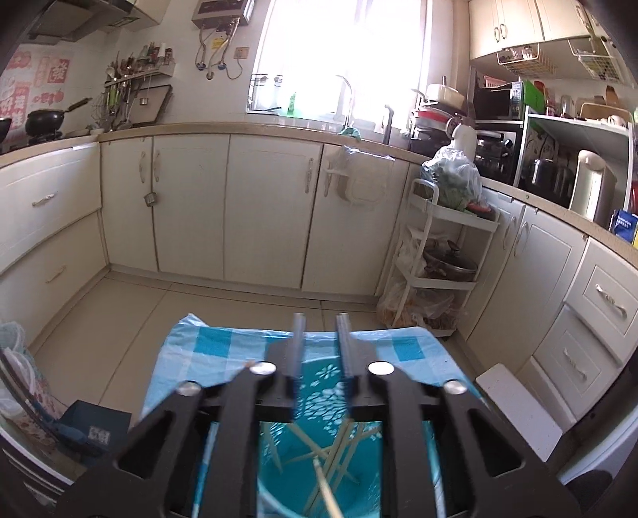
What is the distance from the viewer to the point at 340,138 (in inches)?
33.98

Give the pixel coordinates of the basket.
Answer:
[351, 490]

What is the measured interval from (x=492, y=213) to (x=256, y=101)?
1.40m

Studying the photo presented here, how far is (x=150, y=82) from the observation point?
3.194 ft

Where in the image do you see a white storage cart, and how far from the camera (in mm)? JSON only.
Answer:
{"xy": [439, 259], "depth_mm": 896}

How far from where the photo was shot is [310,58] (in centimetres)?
115.1

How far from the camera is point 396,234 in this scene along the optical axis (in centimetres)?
104.4

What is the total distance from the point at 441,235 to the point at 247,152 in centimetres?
90.4

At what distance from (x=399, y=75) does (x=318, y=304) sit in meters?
1.54

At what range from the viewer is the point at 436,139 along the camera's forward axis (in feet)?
3.79

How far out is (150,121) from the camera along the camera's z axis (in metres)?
1.04

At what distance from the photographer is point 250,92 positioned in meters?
1.19

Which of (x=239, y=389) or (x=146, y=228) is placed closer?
(x=239, y=389)

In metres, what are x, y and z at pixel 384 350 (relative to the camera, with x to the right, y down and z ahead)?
(0.118, 0.158, 0.395)

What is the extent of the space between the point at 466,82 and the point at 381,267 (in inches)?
54.73

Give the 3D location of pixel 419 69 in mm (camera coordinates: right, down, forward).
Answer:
(705, -1307, 1201)

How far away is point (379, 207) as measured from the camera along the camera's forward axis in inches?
39.12

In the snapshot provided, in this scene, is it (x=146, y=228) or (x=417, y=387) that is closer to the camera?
(x=417, y=387)

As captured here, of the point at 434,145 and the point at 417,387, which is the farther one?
the point at 434,145
